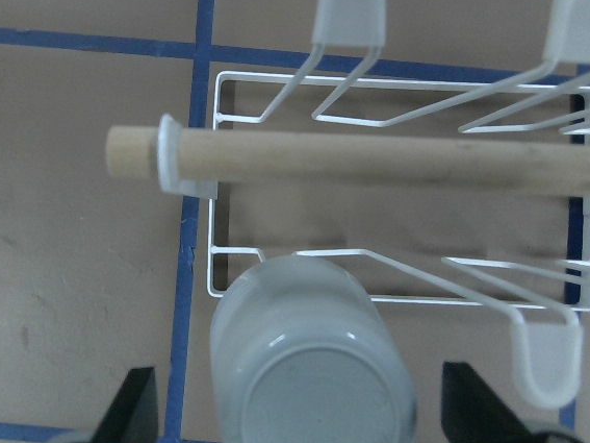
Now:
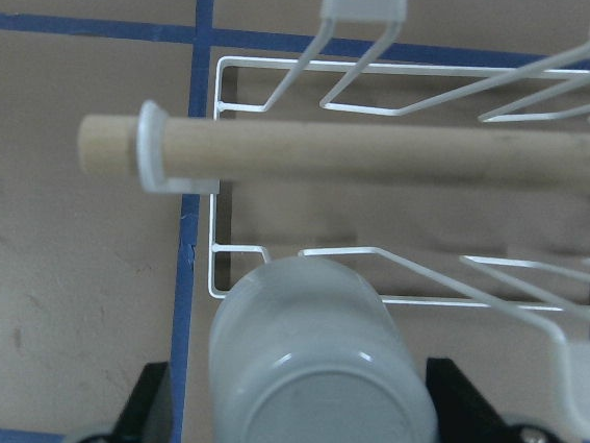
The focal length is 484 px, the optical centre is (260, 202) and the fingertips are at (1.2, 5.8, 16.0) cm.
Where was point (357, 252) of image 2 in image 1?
[347, 254]
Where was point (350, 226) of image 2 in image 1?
[340, 229]
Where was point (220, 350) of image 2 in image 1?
[220, 337]
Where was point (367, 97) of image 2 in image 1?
[356, 109]
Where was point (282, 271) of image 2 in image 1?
[277, 267]
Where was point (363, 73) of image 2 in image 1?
[352, 87]
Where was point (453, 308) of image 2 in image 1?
[435, 306]
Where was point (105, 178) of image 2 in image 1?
[111, 185]
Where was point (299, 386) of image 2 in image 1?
[292, 362]
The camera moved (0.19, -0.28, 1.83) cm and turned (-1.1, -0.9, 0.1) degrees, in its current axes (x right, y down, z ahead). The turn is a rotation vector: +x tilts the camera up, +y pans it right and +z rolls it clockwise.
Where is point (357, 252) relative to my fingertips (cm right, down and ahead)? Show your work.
Match in image 1: (347, 254)
Lens distortion: small
Without the rotation = (347, 254) rotated by (1.1, 0.9, -0.1) degrees = (355, 245)
Shift in y = 245 − 252 = -7 px, too small to triangulate
Estimated depth ≈ 27.5 cm
Right of the camera = (x − centre x) × depth / focal length = (357 − 260) × 27.5 / 484 = 5.5 cm
Down from the camera = (y − centre y) × depth / focal length = (252 − 202) × 27.5 / 484 = 2.8 cm
From the fingertips = (right, down, depth) − fingertips = (5.5, 2.8, 27.5) − (1.2, 5.8, 16.0) = (4.3, -3.0, 11.5) cm
If I closed now, would that point be between the fingertips? no
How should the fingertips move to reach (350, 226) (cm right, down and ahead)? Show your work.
Match in image 1: (340, 229)
Lens distortion: small
Without the rotation = (340, 229) rotated by (1.1, 0.9, -0.1) degrees = (348, 220)
Shift in y = 220 − 226 = -6 px, too small to triangulate
Estimated depth ≈ 27.6 cm
Right of the camera = (x − centre x) × depth / focal length = (350 − 260) × 27.6 / 484 = 5.1 cm
Down from the camera = (y − centre y) × depth / focal length = (226 − 202) × 27.6 / 484 = 1.4 cm
From the fingertips = (right, down, depth) − fingertips = (5.1, 1.4, 27.6) − (1.2, 5.8, 16.0) = (3.9, -4.4, 11.6) cm
If I closed now, would that point be between the fingertips? no
